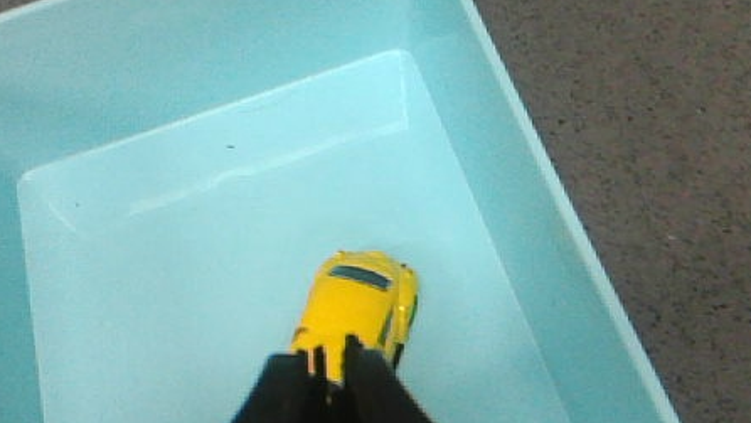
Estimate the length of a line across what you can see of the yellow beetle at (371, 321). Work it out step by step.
Real size ~ 4.6 cm
Endpoints: (308, 298), (406, 335)
Apparent size = sqrt((406 - 308)**2 + (335 - 298)**2) = 105 px
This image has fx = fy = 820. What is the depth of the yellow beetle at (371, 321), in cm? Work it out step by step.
Depth = focal length * real size / apparent size = 820 * 4.6 / 105 = 35.9 cm
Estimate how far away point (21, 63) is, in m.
0.372
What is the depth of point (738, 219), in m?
0.369
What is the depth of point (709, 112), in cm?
39.5
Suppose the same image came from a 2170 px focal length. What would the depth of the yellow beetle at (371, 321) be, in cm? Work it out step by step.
Depth = focal length * real size / apparent size = 2170 * 4.6 / 105 = 95.1 cm
